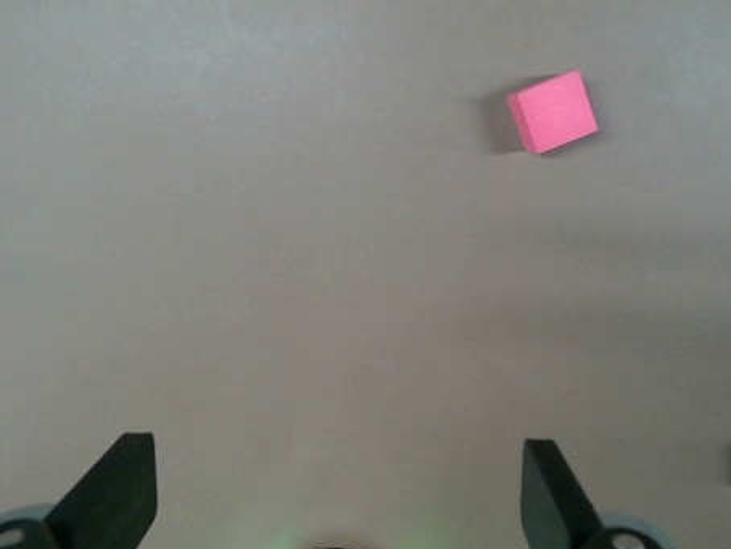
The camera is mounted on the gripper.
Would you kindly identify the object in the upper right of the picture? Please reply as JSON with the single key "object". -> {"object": "pink cube"}
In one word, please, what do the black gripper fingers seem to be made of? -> Plastic
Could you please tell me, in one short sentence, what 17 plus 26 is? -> 17 plus 26 is 43.
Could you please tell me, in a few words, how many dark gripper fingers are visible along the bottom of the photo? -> Two gripper fingers
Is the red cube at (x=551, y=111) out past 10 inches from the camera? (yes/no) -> Yes.
